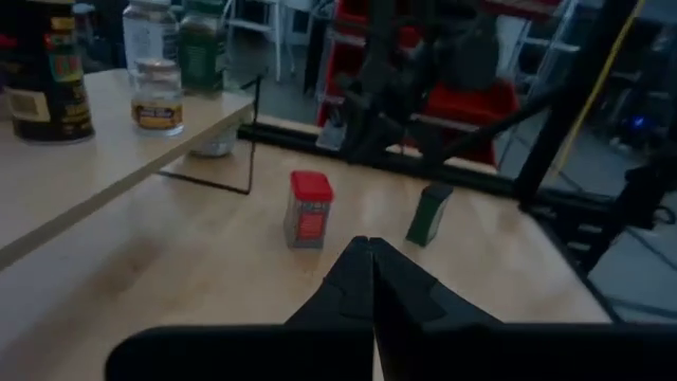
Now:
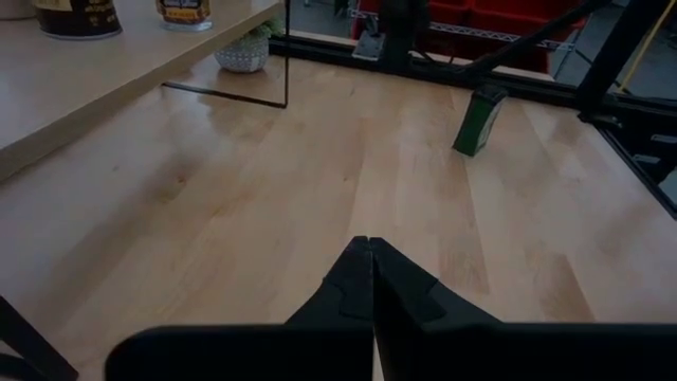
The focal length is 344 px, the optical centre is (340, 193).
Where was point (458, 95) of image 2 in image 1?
[412, 185]
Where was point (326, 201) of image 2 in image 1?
[283, 294]
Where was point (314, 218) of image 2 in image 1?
[270, 312]
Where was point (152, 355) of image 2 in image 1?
on the gripper
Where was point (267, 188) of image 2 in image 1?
[224, 280]
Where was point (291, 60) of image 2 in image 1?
[257, 145]
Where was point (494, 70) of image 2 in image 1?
[445, 162]
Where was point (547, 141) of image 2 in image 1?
[491, 231]
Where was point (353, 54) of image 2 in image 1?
[317, 143]
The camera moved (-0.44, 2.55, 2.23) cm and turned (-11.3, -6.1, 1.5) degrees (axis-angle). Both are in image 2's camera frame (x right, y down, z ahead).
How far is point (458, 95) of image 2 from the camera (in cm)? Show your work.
Same point in image 1: (412, 185)
Lens distortion: small
Corrected for the turn = (412, 185) rotated by (11.3, 6.1, -1.5) degrees = (453, 112)
Disparity in y = 112 - 95 = 17 px
Pixels from centre = 112 - 193 = -81 px
Depth = (focal length * move down - pixels from centre * move ahead) / disparity = (344 * 2.55 - (-81) * 2.23) / 17 = (877.2 - (-180.63)) / 17 = 1057.83 / 17 = 62.2 cm
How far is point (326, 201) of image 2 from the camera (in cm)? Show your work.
Same point in image 1: (283, 294)
Lens distortion: small
Corrected for the turn = (283, 294) rotated by (11.3, 6.1, -1.5) degrees = (323, 224)
Disparity in y = 224 - 201 = 23 px
Pixels from centre = 224 - 193 = 31 px
Depth = (focal length * move down - pixels from centre * move ahead) / disparity = (344 * 2.55 - 31 * 2.23) / 23 = (877.2 - 69.13) / 23 = 808.07 / 23 = 35.1 cm
